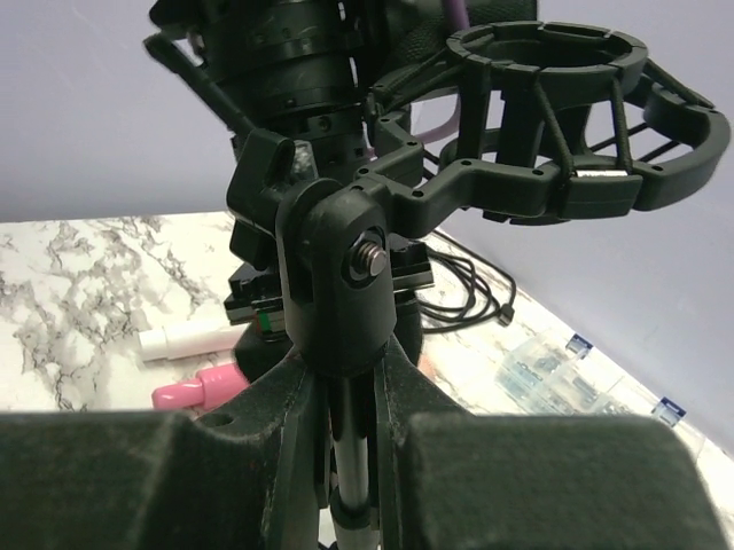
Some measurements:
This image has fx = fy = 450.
Which of pixel (215, 385) or pixel (59, 93) is the shorter distance from the camera? Use a full sentence. Answer: Of pixel (215, 385) and pixel (59, 93), nearest the camera position is pixel (215, 385).
Figure out whether pixel (203, 179) or pixel (274, 525) is nearer the camera. Use a full sentence. Answer: Of pixel (274, 525) and pixel (203, 179), the one in front from the camera's view is pixel (274, 525).
From the camera, how far is pixel (201, 246)? Use a full sentence. Answer: Seen from the camera, pixel (201, 246) lies at a depth of 21.8 inches.
how far away is pixel (460, 360) from pixel (248, 415)
Use a full sentence. Answer: The straight-line distance between pixel (248, 415) and pixel (460, 360) is 18.6 inches.
Is pixel (248, 415) or is pixel (460, 360) the farther one from the camera? Use a full sentence. Answer: Ranking pixel (248, 415) and pixel (460, 360) by depth, the farther comes out as pixel (460, 360).
Please estimate how far pixel (59, 93) lies from pixel (201, 246). Use a full sentence. Answer: A string stretched from pixel (59, 93) to pixel (201, 246) would measure 8.6 inches.
